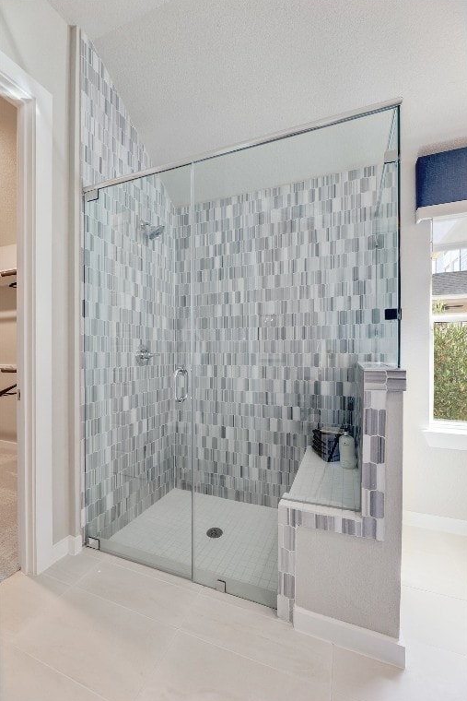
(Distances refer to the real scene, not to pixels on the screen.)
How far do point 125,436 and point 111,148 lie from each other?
71.4 inches

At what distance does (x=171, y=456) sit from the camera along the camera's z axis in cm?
203

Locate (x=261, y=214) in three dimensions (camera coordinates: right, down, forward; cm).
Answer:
(16, -81, 194)

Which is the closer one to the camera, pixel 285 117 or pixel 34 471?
pixel 34 471

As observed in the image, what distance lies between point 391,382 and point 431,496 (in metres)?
1.38

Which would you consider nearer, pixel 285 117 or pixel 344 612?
pixel 344 612

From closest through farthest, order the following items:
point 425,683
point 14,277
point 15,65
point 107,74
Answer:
point 425,683
point 15,65
point 107,74
point 14,277

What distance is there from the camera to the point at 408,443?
2.13 metres

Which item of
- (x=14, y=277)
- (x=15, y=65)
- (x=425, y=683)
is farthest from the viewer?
(x=14, y=277)

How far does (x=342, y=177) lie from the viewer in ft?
5.95

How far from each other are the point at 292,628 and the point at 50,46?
300 centimetres

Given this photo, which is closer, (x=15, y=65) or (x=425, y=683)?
(x=425, y=683)

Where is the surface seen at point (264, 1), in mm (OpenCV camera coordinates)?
(159, -1769, 1655)

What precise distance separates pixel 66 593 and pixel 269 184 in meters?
2.33

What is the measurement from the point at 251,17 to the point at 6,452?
13.7 feet

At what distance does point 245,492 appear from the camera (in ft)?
6.61

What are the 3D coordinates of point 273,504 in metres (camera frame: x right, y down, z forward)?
(0.23, 0.90, 1.92)

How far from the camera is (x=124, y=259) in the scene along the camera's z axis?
1.99 metres

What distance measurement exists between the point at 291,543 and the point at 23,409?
1416 mm

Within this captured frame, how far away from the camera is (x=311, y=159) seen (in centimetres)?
179

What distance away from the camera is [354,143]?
1.65m

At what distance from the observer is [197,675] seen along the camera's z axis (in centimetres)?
115

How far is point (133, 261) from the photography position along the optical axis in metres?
2.00
